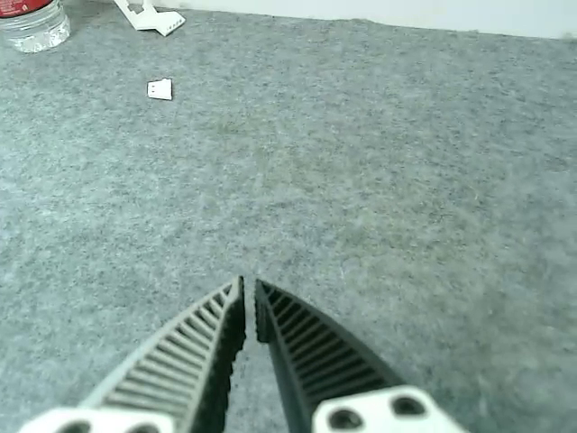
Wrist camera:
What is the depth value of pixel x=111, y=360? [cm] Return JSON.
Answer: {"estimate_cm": 19.6}
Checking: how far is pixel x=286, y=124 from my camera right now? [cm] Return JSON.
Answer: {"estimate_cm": 30.9}
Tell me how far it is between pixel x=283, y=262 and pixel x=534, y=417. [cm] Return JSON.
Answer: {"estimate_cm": 13.4}
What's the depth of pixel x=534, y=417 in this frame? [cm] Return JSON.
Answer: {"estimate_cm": 17.2}
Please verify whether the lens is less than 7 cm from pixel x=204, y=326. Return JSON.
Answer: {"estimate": false}
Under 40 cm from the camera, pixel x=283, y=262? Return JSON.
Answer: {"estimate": true}
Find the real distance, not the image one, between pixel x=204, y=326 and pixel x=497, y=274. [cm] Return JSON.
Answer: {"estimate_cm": 17.4}
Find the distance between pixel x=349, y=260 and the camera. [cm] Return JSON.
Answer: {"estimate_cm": 22.6}
